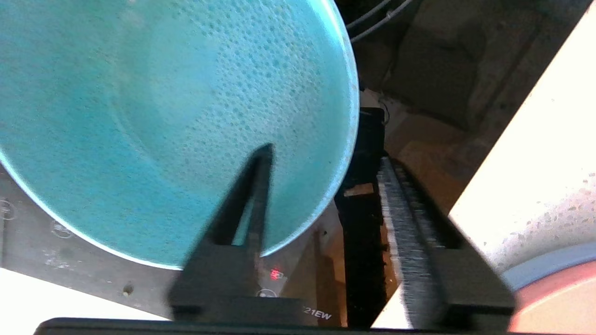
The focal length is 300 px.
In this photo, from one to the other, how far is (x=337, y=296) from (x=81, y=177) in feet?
0.483

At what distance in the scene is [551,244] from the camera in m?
0.167

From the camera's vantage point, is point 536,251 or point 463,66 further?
point 536,251

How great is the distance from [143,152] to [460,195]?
6.45 inches

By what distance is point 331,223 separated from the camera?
162 mm

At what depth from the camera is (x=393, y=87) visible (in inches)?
5.31

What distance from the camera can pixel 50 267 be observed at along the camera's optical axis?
175 mm

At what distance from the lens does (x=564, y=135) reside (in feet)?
0.475

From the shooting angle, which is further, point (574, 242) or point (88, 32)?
point (574, 242)

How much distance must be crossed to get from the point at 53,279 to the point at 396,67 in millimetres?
223

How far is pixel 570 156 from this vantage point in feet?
0.487

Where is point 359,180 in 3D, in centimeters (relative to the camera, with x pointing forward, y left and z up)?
(15.2, -3.0, -0.5)

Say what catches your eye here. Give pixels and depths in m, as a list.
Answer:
- teal bowl (163, 116): 0.153 m
- light blue plate (539, 272): 0.161 m

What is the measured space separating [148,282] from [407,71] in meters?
0.181

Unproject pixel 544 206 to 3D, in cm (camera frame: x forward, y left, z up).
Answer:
(15.9, -12.9, -1.9)

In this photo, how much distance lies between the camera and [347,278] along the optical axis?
6.87 inches

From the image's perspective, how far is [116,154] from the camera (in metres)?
0.147
